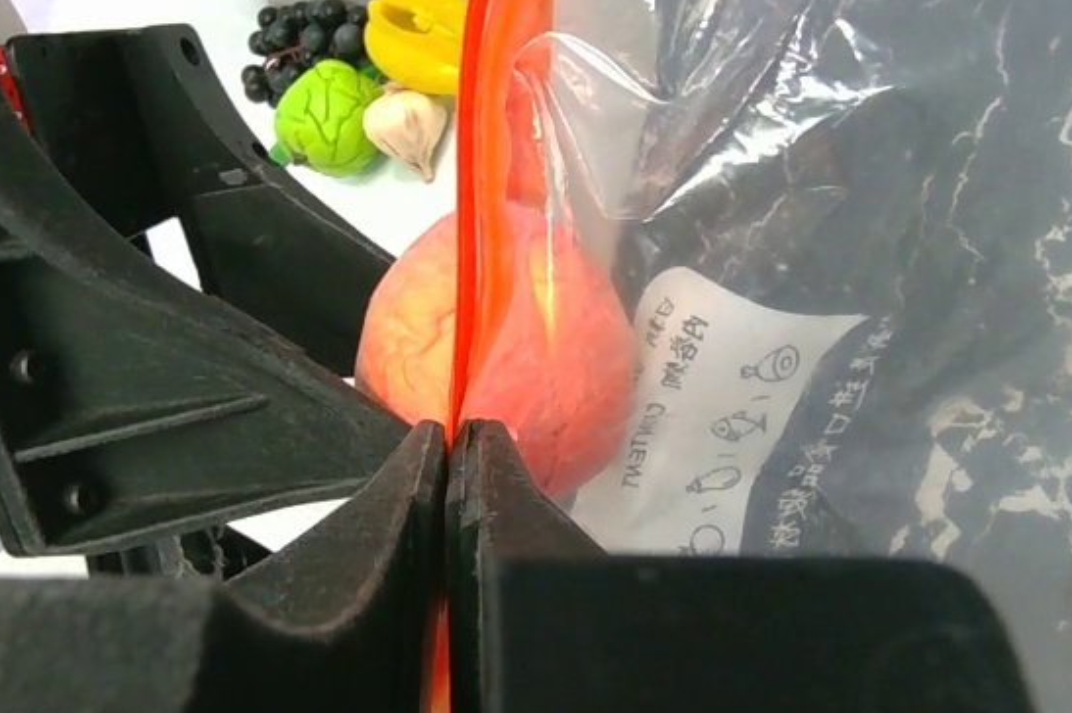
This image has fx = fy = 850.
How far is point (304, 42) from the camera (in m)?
0.56
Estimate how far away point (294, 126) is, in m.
0.51
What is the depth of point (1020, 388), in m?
0.31
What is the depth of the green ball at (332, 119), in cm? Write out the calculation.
Actual size: about 6.4 cm
Endpoints: (310, 165), (357, 70)
Size in pixels = sqrt((357 - 310)^2 + (165 - 70)^2) = 106 px
Distance = focal length * actual size / size in pixels = 850 * 6.4 / 106 = 51.3 cm
